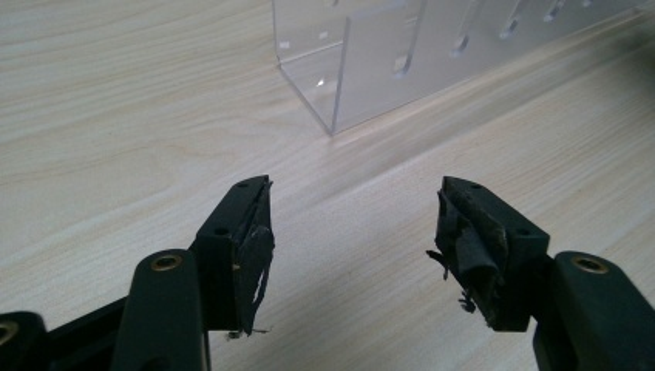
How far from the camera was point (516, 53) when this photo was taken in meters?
0.223

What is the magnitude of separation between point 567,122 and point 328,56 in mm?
154

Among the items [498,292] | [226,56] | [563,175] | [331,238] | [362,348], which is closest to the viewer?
[498,292]

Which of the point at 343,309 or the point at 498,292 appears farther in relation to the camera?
the point at 343,309

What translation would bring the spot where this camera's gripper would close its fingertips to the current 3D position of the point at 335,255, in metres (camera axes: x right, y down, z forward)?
(-0.006, 0.024, 0.035)

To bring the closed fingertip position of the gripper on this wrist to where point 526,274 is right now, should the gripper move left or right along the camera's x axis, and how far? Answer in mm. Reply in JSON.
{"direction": "right", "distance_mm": 32}

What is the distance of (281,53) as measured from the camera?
0.667 feet

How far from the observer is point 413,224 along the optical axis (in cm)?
16.0

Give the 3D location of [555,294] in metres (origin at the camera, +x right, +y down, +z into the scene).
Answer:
(0.043, 0.021, 0.063)

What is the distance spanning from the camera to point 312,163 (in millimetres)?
174

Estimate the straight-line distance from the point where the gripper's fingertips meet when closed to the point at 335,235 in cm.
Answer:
4.3

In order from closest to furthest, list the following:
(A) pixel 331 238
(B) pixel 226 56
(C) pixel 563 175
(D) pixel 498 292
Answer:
(D) pixel 498 292, (A) pixel 331 238, (C) pixel 563 175, (B) pixel 226 56

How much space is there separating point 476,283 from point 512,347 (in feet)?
0.259

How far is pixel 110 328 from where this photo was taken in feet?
0.204

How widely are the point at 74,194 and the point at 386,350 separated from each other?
155 mm

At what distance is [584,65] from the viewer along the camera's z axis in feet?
0.772

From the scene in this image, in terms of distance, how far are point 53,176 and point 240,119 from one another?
0.303 feet

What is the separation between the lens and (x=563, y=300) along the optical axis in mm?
60

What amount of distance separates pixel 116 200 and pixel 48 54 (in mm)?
120

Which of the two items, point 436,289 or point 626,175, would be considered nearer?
point 436,289

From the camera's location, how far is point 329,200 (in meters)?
0.163

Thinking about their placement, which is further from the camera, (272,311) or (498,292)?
(272,311)

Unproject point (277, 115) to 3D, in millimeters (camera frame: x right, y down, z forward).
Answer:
(-28, -40, 189)

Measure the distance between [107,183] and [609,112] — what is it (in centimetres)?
29.3

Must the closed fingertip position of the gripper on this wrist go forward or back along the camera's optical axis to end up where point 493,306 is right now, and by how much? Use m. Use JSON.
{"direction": "back", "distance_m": 0.038}

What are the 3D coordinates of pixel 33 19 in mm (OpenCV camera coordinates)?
(-191, -108, 216)

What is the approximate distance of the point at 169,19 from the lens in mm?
226
